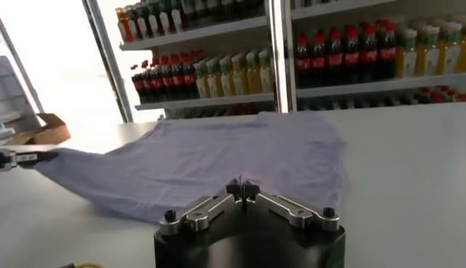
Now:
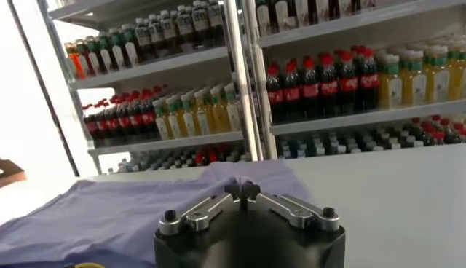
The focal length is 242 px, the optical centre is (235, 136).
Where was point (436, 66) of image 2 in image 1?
[449, 42]
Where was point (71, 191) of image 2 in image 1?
[156, 128]
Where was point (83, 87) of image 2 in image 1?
[131, 48]
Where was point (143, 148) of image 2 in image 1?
[184, 105]
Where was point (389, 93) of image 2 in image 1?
[404, 65]
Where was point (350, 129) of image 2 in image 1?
[367, 95]
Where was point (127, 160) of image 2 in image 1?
[164, 116]
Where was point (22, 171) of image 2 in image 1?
[64, 124]
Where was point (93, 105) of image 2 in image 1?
[140, 66]
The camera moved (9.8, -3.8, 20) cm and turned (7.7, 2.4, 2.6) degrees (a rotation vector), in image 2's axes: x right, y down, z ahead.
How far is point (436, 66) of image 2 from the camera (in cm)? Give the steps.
Match in image 1: (449, 42)
Lens distortion: small
Without the rotation = (449, 42) rotated by (-7.7, -2.4, -2.6) degrees = (420, 72)
Parallax in x = 420 - 436 = -16 px
Pixels from centre = 420 - 235 = 185 px
Depth = (focal length * move right - pixels from centre * move ahead) / parallax = (242 * 9.8 - 185 * 20) / (-16) = (2371.6 - 3700) / (-16) = -1328.4 / (-16) = 83.0 cm
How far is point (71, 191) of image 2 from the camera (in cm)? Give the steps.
Match in image 1: (156, 128)
Lens distortion: small
Without the rotation = (156, 128) rotated by (-7.7, -2.4, -2.6) degrees = (145, 165)
Parallax in x = 145 - 71 = 74 px
Pixels from centre = 145 - 235 = -90 px
Depth = (focal length * move right - pixels from centre * move ahead) / parallax = (242 * 9.8 - (-90) * 20) / 74 = (2371.6 - (-1800)) / 74 = 4171.6 / 74 = 56.4 cm
